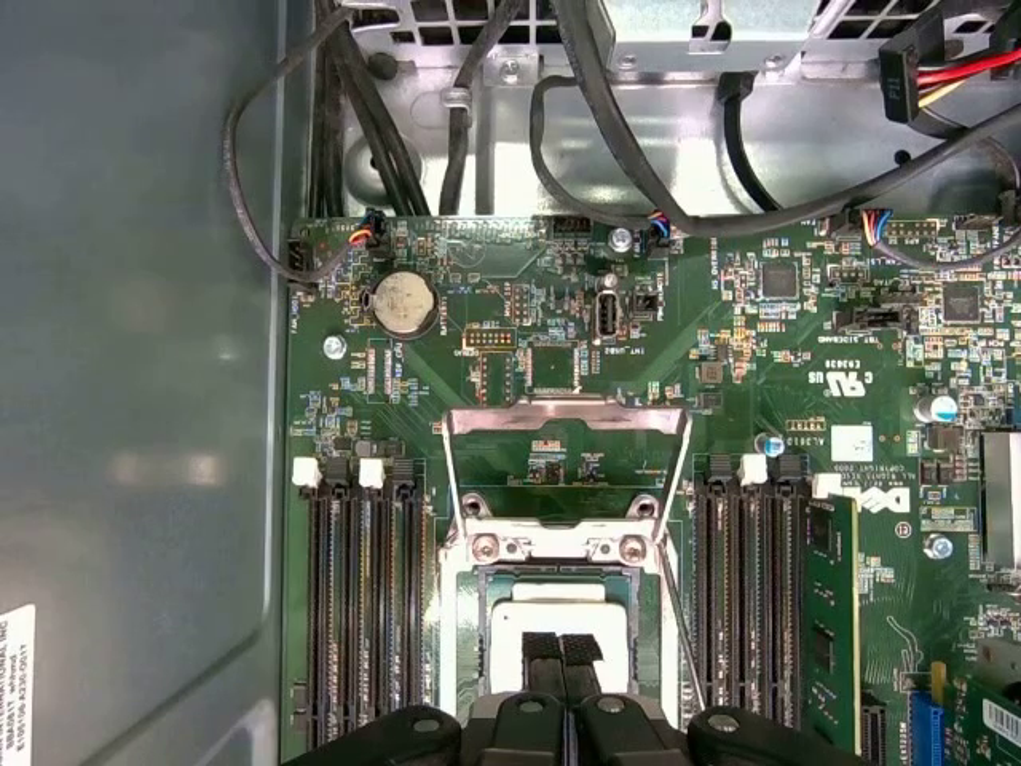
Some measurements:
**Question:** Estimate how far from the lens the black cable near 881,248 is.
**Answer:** Maybe 18.8 cm.

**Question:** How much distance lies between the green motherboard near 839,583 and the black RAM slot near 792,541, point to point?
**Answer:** Looks like 2.4 cm.

